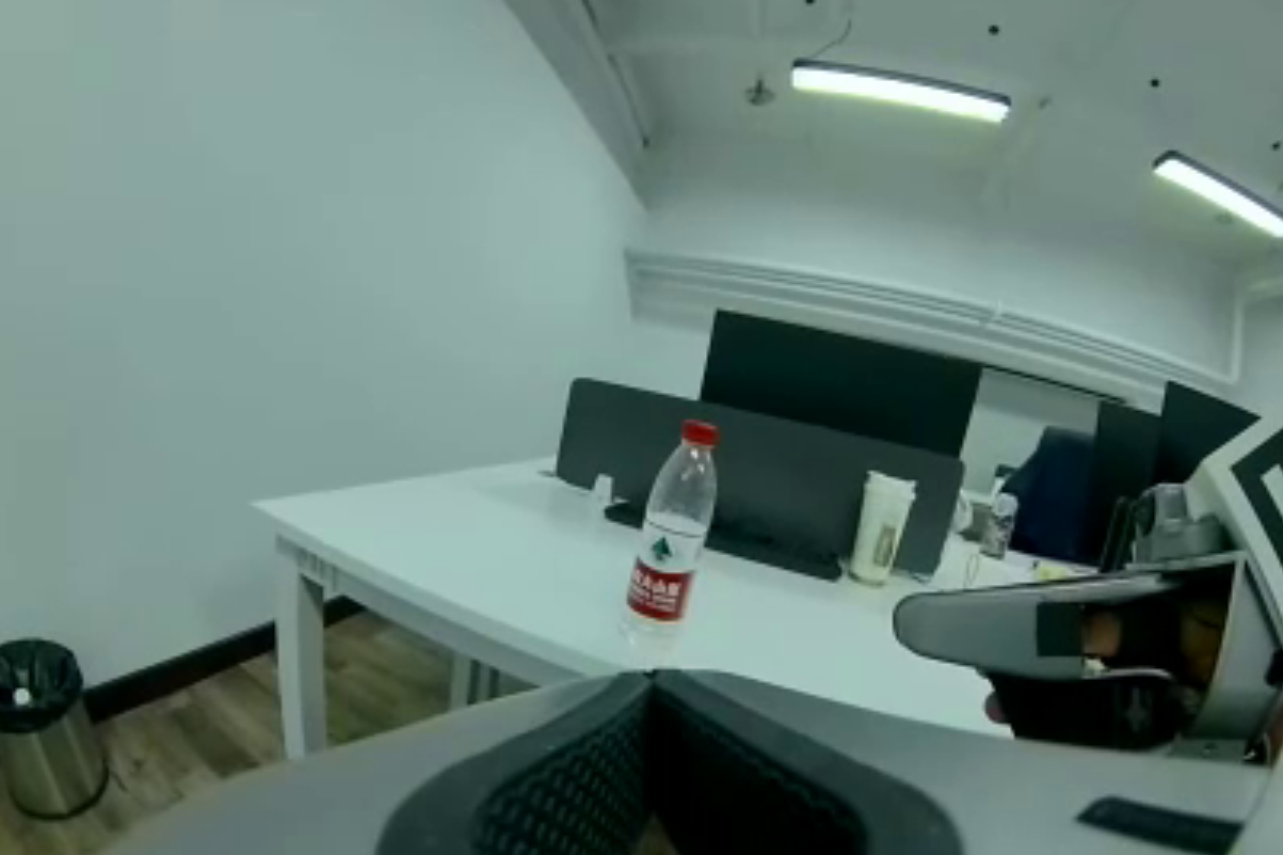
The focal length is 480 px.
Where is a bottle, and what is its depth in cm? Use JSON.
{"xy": [683, 494], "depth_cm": 44.6}
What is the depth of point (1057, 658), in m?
0.12
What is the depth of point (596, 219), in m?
2.94
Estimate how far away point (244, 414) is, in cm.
109.0
